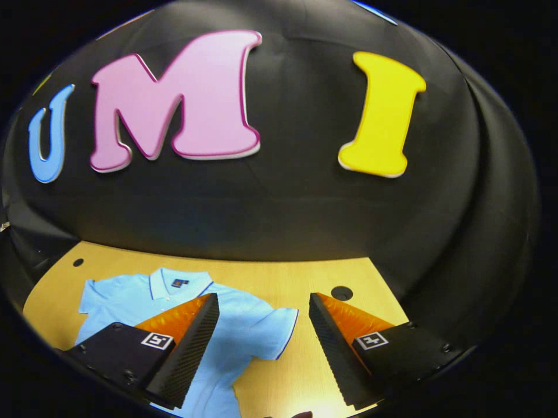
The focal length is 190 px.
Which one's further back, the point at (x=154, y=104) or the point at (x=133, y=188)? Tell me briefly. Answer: The point at (x=133, y=188) is deeper.
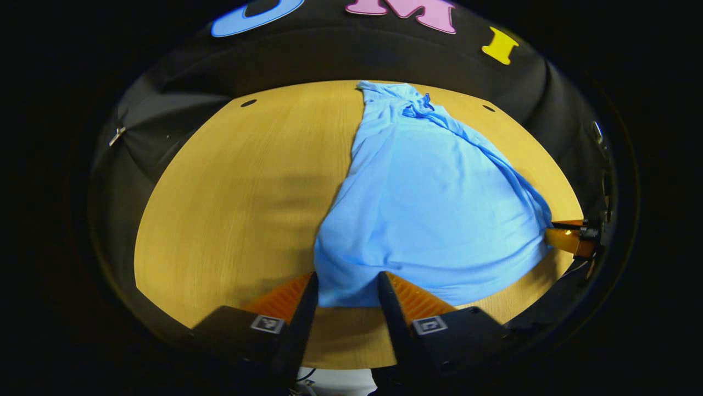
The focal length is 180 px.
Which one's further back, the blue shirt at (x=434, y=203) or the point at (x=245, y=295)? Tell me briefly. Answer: The blue shirt at (x=434, y=203) is deeper.
